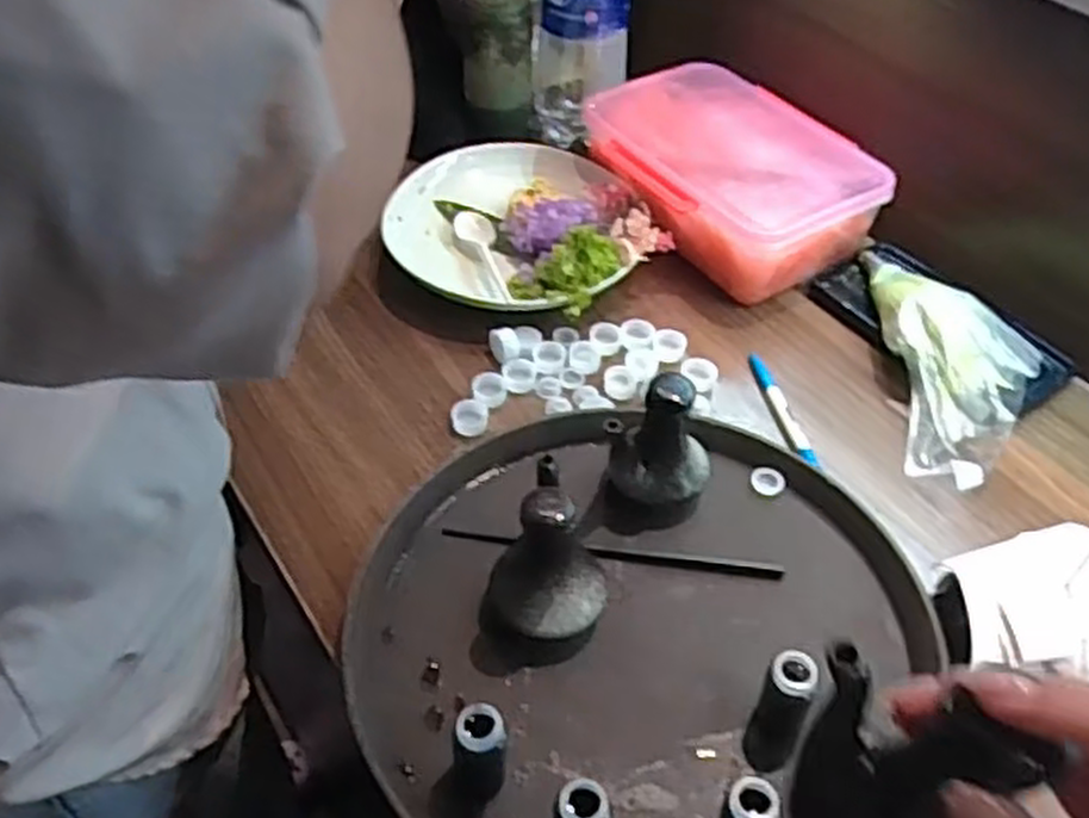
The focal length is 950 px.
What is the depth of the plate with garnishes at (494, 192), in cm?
81.3
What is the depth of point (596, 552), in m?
0.621
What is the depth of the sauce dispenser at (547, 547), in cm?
54.9
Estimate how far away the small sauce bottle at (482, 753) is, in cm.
49.5
